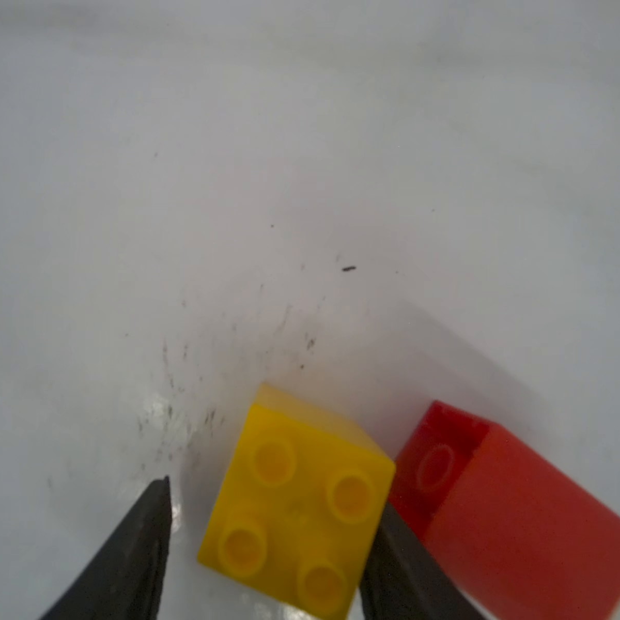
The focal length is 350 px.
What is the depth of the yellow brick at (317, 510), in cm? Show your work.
Actual span ≈ 3.2 cm
Endpoints: (226, 476), (374, 532)
Span in pixels = √((374 - 226)² + (532 - 476)²) = 158 px
Depth = focal length × actual span / span in pixels = 350 × 3.2 / 158 = 7.1 cm
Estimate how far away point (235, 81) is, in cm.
11.9
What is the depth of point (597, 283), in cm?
10.6
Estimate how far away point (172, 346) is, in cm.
11.1
